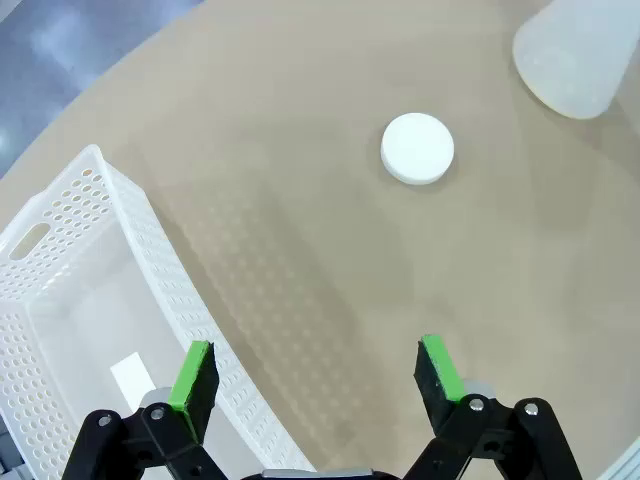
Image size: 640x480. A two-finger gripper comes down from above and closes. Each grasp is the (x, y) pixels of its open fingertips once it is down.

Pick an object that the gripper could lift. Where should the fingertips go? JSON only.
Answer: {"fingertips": [[371, 132], [461, 170]]}

